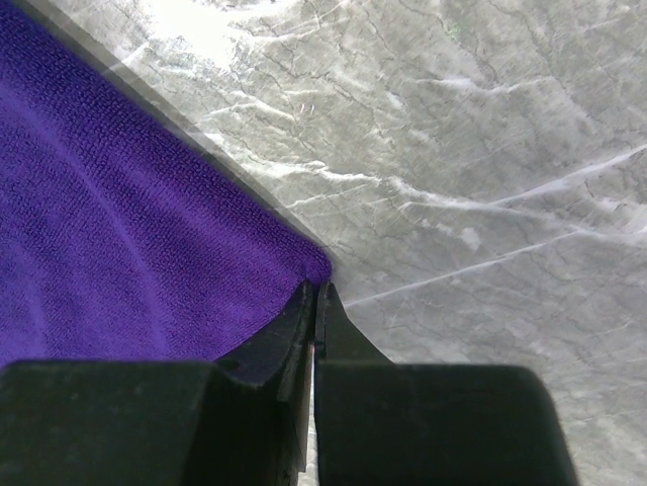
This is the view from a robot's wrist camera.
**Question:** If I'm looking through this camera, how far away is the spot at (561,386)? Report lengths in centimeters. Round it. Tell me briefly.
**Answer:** From where the picture was taken, the spot at (561,386) is about 16 cm away.

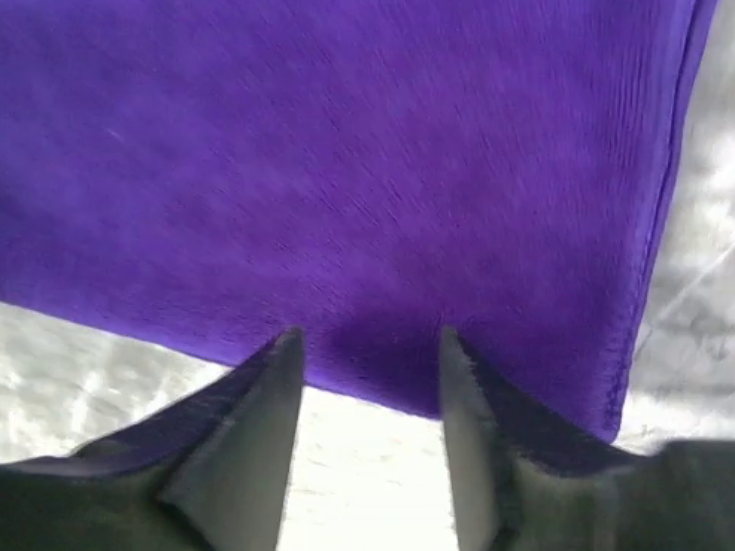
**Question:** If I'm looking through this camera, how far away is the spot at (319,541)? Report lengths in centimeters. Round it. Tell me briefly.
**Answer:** From where the picture was taken, the spot at (319,541) is about 23 cm away.

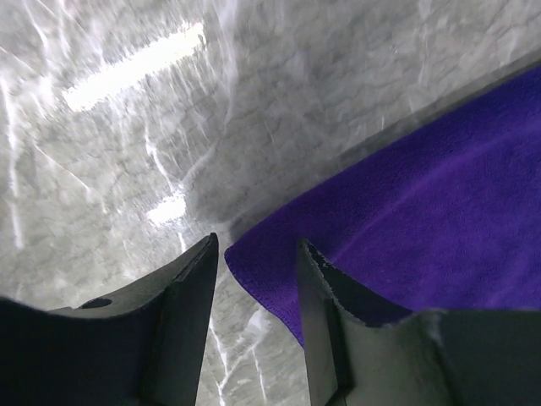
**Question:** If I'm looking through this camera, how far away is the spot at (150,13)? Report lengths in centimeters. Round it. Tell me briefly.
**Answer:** From where the picture was taken, the spot at (150,13) is about 12 cm away.

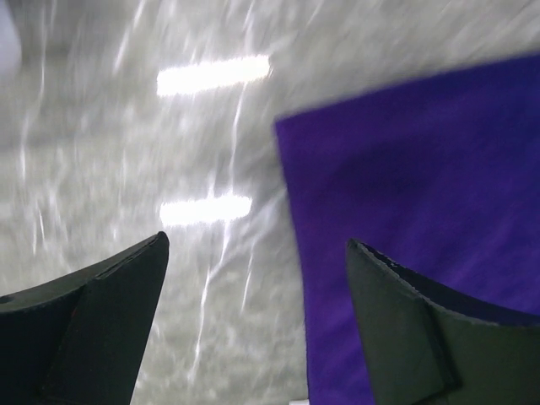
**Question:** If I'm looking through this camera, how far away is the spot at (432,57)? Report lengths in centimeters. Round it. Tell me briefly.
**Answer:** From where the picture was taken, the spot at (432,57) is about 19 cm away.

